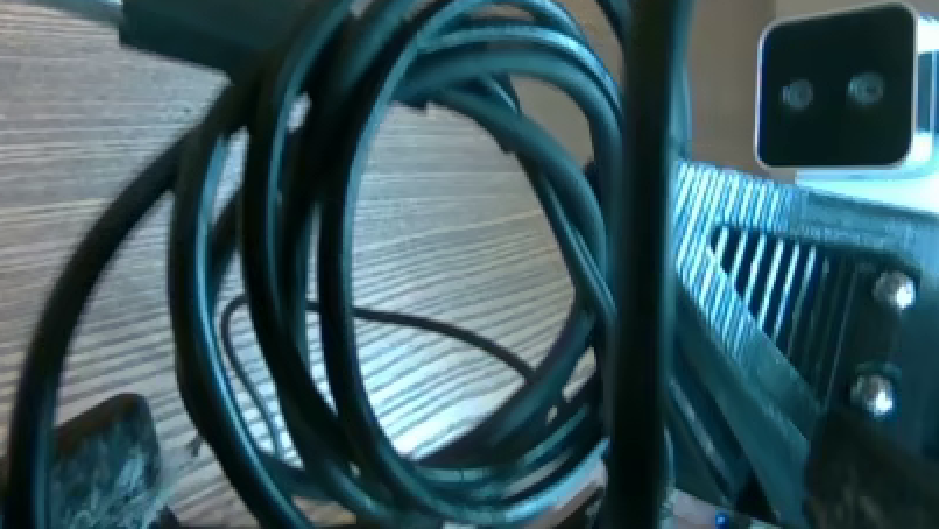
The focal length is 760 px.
axial distance tip to the black USB plug (centimetres) = 1.8
Fingers up or down in cam image for the black USB plug = up
TCP lateral offset to the black USB plug (centimetres; use signs: + is right) = -3.4
